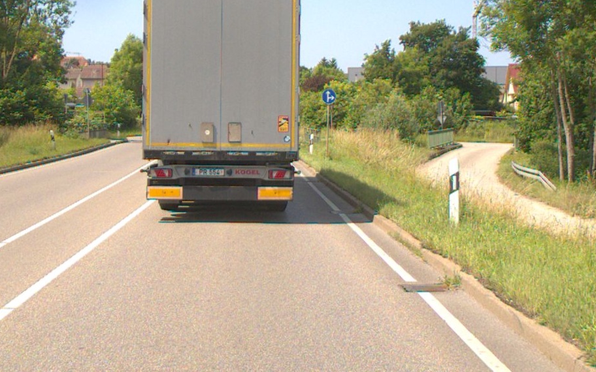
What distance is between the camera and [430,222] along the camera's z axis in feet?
47.7

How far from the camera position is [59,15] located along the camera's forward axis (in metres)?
74.4

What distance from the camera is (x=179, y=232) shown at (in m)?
16.1

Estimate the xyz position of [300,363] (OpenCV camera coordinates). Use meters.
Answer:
(0.02, 1.13, 7.09)

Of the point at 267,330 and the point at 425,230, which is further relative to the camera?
the point at 425,230

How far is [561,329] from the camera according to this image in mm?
7690

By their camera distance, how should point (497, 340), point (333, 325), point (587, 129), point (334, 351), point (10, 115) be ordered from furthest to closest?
point (10, 115) → point (587, 129) → point (333, 325) → point (497, 340) → point (334, 351)

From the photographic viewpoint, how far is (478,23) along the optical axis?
47.6 m

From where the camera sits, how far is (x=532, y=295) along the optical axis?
8597 mm

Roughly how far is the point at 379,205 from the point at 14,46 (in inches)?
2237

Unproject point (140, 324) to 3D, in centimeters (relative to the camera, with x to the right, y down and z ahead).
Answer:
(-126, 105, 839)

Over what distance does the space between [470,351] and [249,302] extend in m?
2.53

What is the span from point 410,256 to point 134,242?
12.4ft

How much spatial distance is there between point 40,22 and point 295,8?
62.0 meters

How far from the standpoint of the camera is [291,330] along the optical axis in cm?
822

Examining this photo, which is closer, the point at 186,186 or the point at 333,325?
the point at 333,325

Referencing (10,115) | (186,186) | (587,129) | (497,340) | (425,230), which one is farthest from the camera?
(10,115)

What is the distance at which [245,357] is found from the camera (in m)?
7.21

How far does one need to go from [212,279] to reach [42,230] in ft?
19.7

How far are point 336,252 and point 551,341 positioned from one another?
6.25 metres

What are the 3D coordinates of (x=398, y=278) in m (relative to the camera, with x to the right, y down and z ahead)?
(1.03, 0.91, 11.04)

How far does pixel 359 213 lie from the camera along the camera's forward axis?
19.6 metres

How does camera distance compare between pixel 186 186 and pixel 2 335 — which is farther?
pixel 186 186
